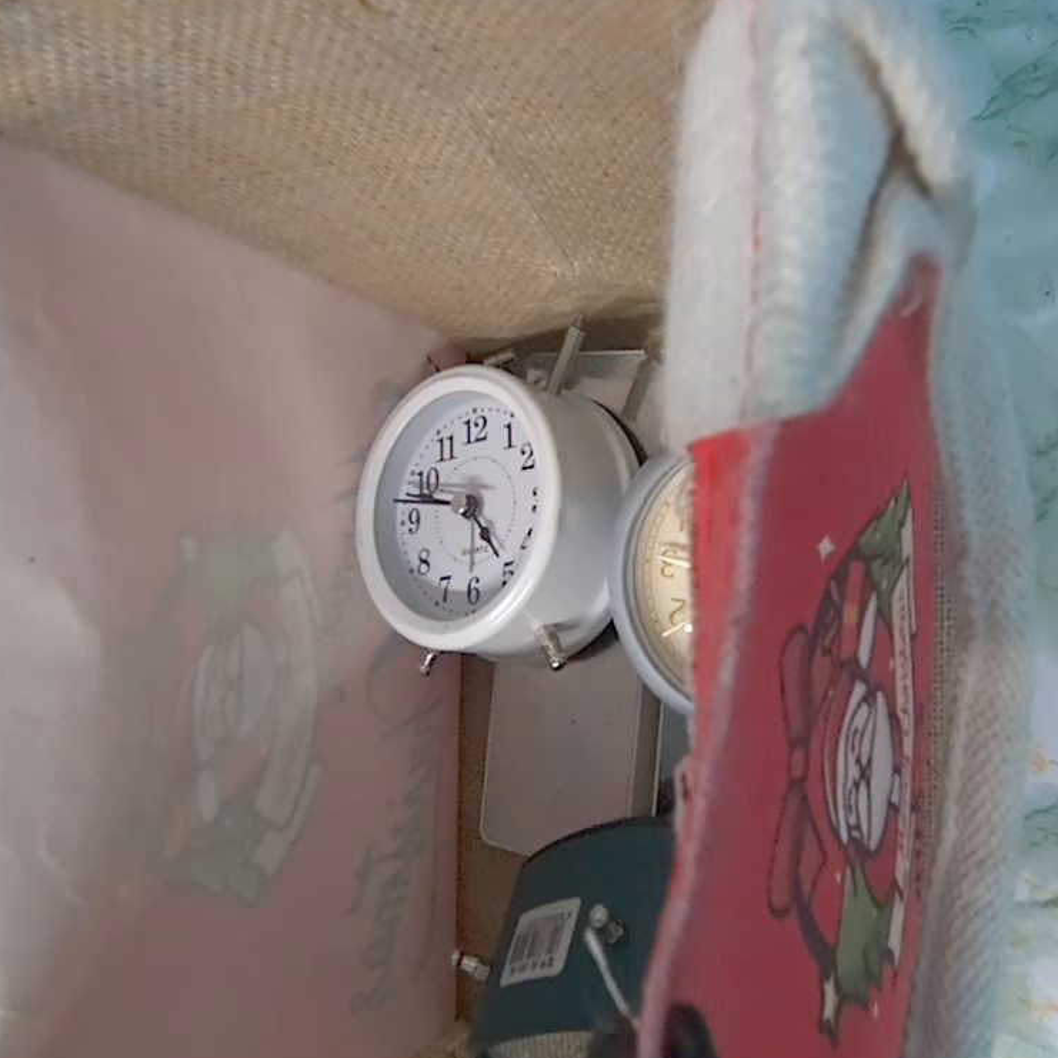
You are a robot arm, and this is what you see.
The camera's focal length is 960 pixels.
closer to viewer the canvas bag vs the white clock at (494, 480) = the canvas bag
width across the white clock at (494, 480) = 8.1 centimeters
